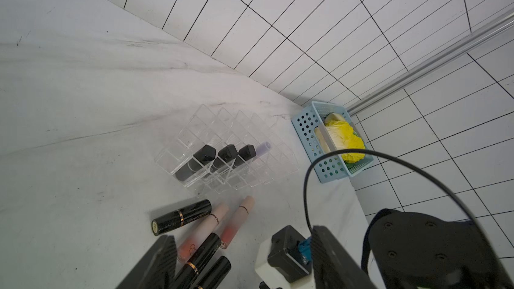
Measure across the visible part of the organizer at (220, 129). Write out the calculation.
Physical size ~ 17.4 cm
Edges: (188, 122), (258, 184)
Apparent size = sqrt((258 - 188)**2 + (184 - 122)**2) = 94 px
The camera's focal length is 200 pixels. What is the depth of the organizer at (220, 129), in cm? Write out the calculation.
Depth = focal length * physical size / apparent size = 200 * 17.4 / 94 = 37.0 cm
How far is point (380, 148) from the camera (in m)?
0.71
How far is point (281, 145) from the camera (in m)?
0.51
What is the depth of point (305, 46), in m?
0.54
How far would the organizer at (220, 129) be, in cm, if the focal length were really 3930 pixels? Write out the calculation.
Depth = focal length * physical size / apparent size = 3930 * 17.4 / 94 = 727.5 cm
